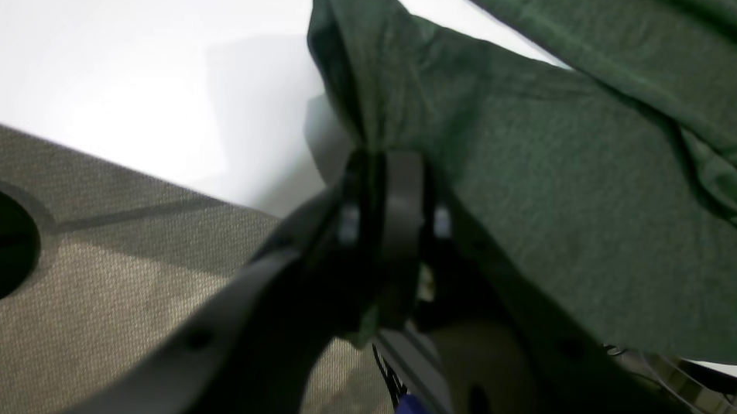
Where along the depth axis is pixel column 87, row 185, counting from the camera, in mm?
734mm
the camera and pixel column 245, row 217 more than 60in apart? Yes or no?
no
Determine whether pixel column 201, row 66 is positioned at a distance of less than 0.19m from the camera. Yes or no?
yes
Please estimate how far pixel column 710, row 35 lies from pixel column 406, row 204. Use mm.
242mm
